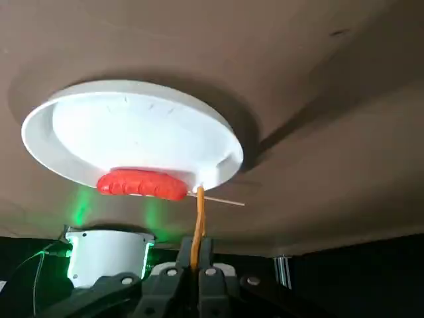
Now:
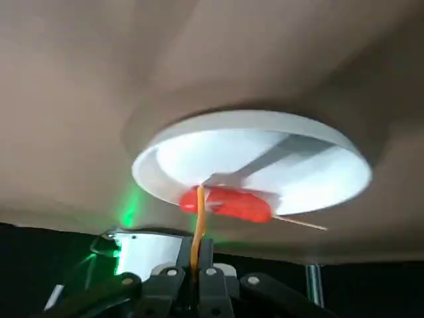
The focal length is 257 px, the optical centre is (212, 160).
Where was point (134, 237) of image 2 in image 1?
[84, 235]
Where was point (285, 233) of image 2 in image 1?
[231, 220]
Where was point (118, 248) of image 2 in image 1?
[70, 248]
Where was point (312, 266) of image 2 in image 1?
[280, 259]
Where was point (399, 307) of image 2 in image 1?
[358, 290]
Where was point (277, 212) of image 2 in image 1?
[193, 190]
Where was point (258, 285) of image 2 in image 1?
on the gripper
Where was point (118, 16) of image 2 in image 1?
out of view
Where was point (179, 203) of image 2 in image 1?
[98, 186]
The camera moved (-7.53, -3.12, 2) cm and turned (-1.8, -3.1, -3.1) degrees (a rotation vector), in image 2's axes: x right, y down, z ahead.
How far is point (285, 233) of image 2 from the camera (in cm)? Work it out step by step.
In image 1: (231, 220)
Lens distortion: small
With the camera's turn undone = (231, 220) rotated by (1.8, 3.1, 3.1) degrees = (242, 213)
Parallax in x = 242 - 285 = -43 px
Pixels from centre = 242 - 212 = 30 px
Depth = (focal length * move right - pixels from centre * move ahead) / parallax = (257 * (-7.53) - 30 * 2) / (-43) = (-1935.21 - 60) / (-43) = -1995.21 / (-43) = 46.4 cm
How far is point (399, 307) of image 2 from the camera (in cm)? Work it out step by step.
In image 1: (358, 290)
Lens distortion: small
With the camera's turn undone = (358, 290) rotated by (1.8, 3.1, 3.1) degrees = (367, 292)
Parallax in x = 367 - 399 = -32 px
Pixels from centre = 367 - 212 = 155 px
Depth = (focal length * move right - pixels from centre * move ahead) / parallax = (257 * (-7.53) - 155 * 2) / (-32) = (-1935.21 - 310) / (-32) = -2245.21 / (-32) = 70.2 cm
